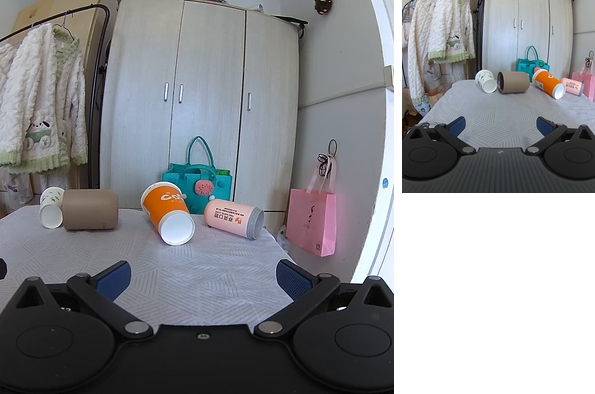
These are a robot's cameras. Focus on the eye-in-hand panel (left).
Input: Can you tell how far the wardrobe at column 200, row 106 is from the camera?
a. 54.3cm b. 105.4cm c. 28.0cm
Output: b. 105.4cm
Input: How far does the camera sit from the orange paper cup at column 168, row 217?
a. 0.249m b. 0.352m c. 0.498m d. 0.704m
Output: b. 0.352m
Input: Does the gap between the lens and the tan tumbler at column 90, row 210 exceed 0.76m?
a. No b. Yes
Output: a. No
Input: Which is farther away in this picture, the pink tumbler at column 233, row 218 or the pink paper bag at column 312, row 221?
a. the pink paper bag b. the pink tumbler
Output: a. the pink paper bag
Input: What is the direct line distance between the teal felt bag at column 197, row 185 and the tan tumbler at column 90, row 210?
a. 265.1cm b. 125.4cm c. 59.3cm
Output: c. 59.3cm
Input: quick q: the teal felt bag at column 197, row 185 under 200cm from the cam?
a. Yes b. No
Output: a. Yes
